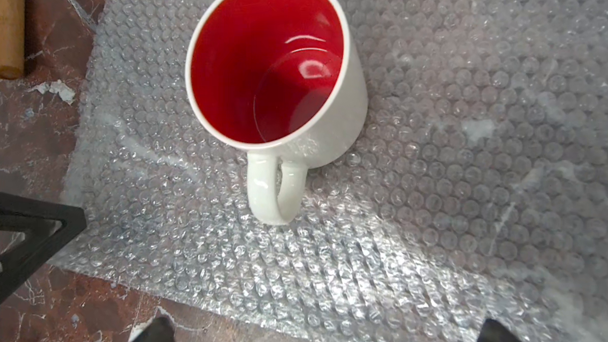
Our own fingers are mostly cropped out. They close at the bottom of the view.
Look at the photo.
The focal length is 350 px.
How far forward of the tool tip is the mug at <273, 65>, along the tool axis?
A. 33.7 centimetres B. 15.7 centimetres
B
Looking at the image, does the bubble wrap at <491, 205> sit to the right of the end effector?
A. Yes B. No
A
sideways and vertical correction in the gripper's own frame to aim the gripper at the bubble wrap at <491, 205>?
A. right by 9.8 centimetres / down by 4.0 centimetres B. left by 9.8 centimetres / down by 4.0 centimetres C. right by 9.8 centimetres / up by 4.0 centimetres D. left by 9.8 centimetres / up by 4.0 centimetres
A
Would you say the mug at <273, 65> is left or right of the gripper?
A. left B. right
A
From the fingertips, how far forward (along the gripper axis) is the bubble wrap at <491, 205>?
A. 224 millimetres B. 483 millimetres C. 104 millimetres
C
